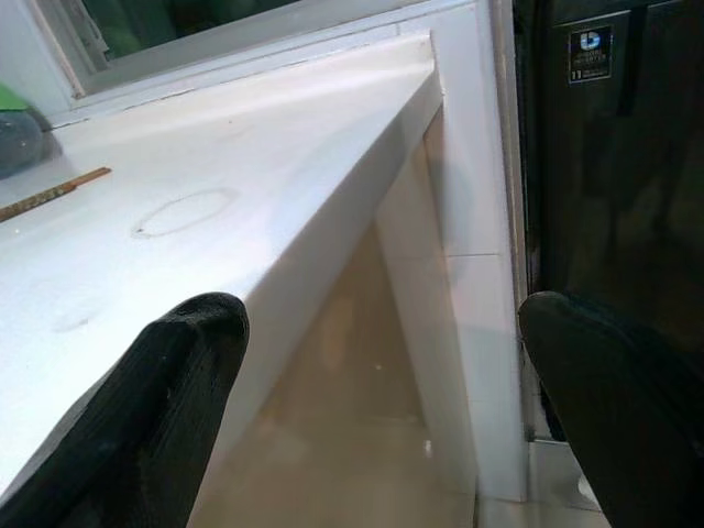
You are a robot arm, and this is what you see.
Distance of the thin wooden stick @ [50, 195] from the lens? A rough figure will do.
It's 17 in away.
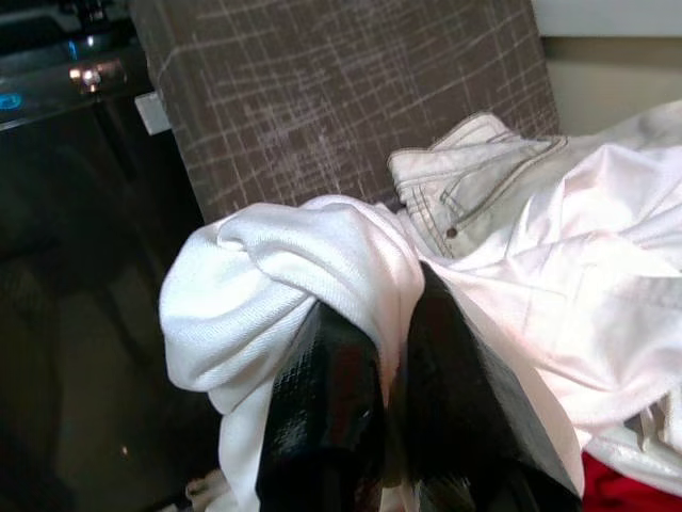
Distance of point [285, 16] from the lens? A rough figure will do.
It's 14 in away.
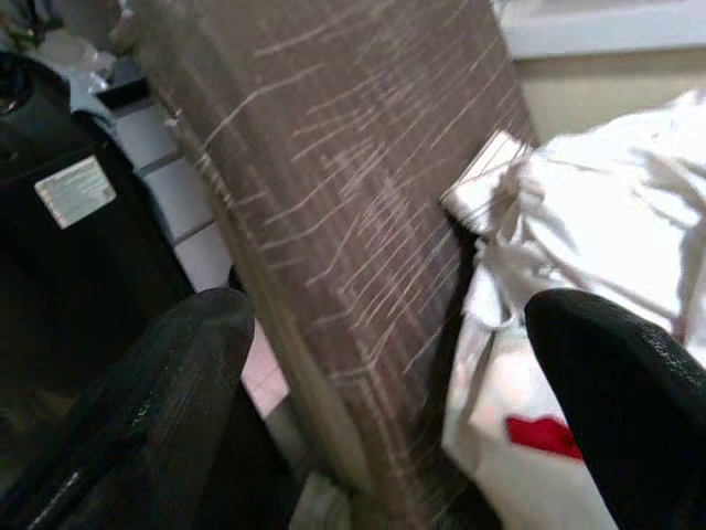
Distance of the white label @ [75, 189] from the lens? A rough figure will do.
It's 17 in away.
